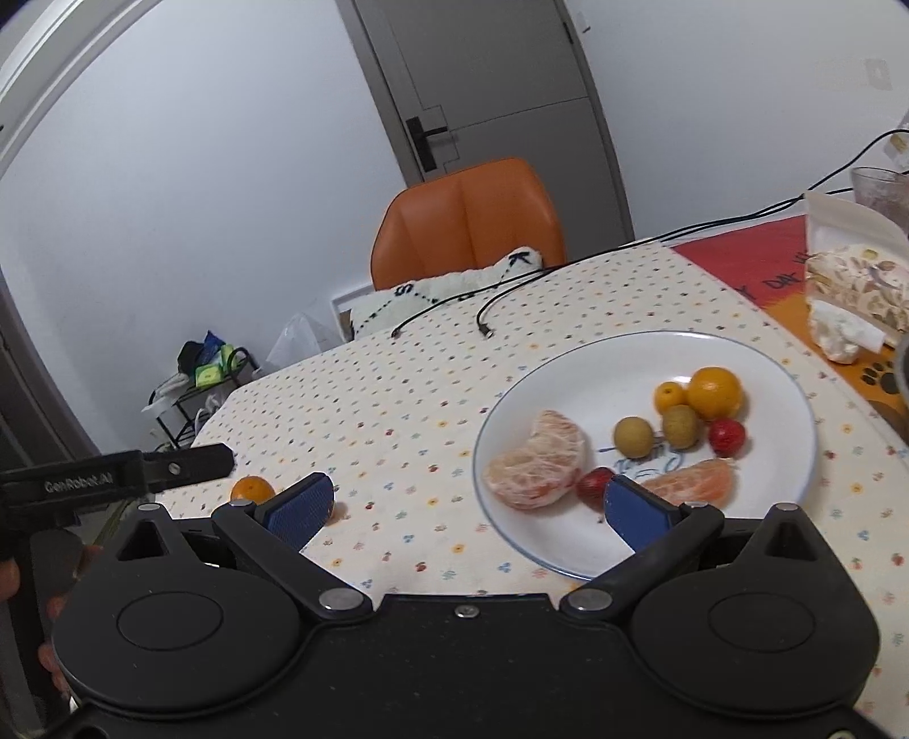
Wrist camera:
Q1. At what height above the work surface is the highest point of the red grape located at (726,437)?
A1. 26 mm

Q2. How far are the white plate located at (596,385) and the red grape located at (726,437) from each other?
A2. 112 mm

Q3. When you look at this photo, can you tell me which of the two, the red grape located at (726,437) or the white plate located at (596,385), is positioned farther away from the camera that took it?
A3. the white plate

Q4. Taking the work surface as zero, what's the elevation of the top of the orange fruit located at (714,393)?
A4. 41 mm

